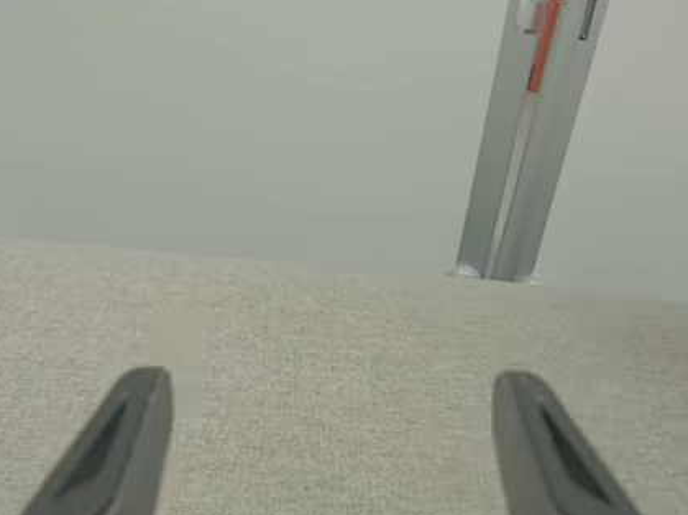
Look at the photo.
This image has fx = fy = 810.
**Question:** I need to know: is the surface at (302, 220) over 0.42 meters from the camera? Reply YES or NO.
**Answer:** YES

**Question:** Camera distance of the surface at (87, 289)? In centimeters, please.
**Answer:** 42 centimeters

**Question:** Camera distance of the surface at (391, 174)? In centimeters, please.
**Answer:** 79 centimeters

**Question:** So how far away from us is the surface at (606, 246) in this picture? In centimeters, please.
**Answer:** 82 centimeters

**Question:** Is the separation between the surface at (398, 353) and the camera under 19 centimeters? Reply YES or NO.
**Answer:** NO

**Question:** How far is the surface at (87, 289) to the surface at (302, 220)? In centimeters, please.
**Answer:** 40 centimeters

